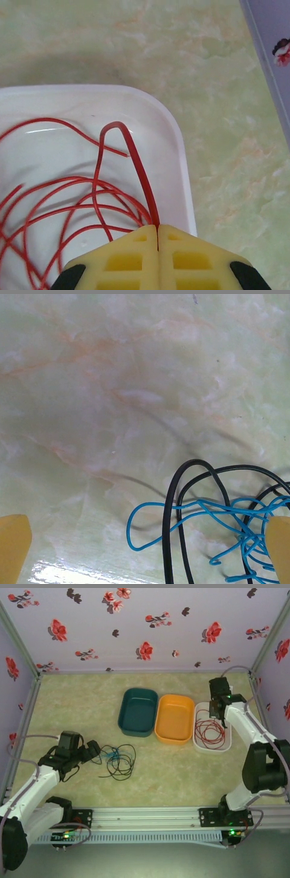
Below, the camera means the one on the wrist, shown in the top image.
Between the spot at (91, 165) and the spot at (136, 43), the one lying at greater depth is the spot at (136, 43).
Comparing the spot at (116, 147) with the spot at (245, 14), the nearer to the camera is the spot at (116, 147).
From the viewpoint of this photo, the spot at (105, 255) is 0.070 m away.
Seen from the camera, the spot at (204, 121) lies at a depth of 0.263 m.
